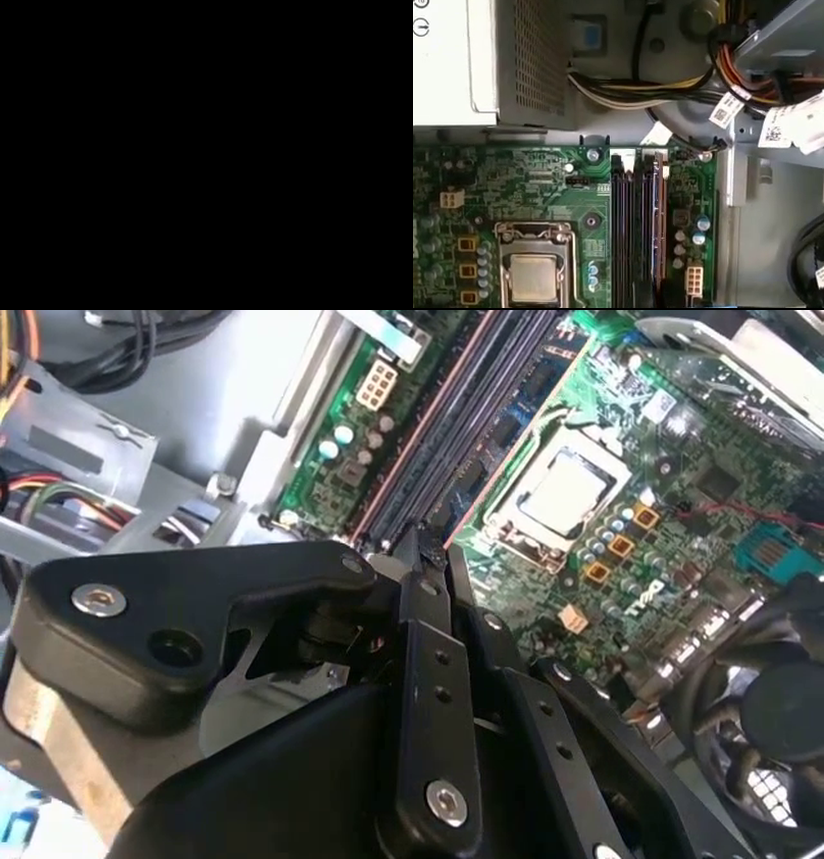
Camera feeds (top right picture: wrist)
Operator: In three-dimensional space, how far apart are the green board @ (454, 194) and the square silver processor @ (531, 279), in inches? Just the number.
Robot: 3.0
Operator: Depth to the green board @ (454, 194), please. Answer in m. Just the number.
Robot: 0.260
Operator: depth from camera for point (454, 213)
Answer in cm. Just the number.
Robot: 26.6
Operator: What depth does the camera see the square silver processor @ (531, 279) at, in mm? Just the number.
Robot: 261
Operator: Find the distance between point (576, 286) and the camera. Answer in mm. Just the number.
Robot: 264
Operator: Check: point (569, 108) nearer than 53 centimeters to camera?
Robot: Yes.
